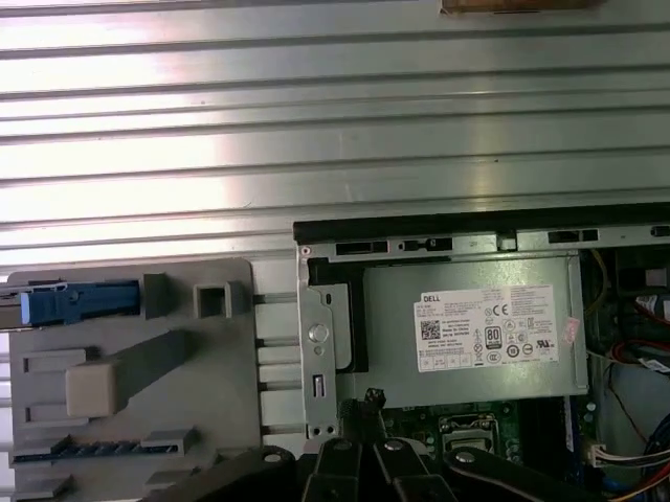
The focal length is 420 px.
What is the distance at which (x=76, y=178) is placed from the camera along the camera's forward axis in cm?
37.7

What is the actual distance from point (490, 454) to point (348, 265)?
117 mm

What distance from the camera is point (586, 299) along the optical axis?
34.2 cm

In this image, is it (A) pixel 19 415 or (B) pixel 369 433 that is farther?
(A) pixel 19 415

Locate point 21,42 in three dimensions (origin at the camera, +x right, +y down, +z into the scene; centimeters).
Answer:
(-28.9, -19.9, 38.0)

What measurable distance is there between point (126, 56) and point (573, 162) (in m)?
0.428

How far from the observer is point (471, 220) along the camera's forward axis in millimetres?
213

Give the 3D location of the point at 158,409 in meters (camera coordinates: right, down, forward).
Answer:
(-0.154, 0.134, 0.362)

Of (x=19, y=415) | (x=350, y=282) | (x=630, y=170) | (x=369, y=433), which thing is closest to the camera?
(x=369, y=433)

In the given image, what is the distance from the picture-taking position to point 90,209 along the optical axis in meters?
0.377

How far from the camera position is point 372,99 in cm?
38.4

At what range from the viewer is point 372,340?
0.221 meters

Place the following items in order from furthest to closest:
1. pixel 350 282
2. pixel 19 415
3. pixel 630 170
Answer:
pixel 630 170, pixel 19 415, pixel 350 282

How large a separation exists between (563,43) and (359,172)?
0.231m

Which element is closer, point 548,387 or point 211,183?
point 548,387

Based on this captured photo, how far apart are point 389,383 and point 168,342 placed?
0.662 feet

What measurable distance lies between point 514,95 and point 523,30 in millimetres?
63

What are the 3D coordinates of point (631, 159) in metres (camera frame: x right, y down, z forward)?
(0.281, -0.092, 0.387)

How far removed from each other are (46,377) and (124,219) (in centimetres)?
15.3

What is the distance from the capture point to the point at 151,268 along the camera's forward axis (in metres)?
0.371

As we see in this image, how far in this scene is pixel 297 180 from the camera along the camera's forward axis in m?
0.381

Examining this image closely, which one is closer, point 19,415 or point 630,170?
point 19,415

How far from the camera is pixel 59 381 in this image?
1.179 feet
